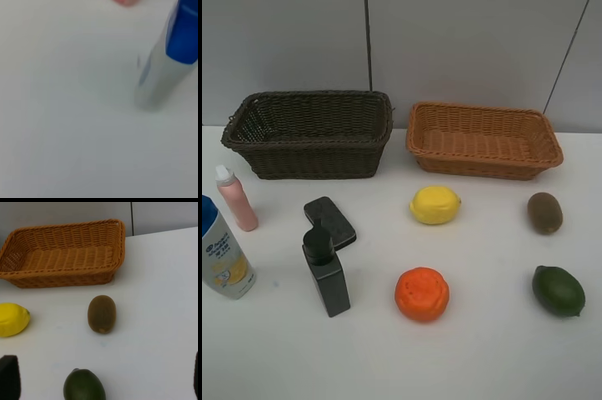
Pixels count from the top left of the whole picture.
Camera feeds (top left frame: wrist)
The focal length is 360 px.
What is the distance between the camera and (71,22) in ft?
1.197

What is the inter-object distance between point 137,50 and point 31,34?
4.25 inches

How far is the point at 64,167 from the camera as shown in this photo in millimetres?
325

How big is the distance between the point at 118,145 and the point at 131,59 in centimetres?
8.8

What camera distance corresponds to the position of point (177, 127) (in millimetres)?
343

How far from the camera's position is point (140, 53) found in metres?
0.361

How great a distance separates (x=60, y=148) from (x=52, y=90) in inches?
2.23

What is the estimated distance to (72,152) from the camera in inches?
12.97

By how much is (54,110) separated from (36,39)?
7.6 centimetres

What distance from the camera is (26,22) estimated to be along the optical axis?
36.1 cm

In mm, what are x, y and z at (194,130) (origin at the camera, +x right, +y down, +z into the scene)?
(92, 30, 344)

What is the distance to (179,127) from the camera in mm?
343

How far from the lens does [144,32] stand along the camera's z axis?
0.367m

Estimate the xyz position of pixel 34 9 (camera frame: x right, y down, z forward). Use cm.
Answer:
(-6.6, -9.2, 36.6)
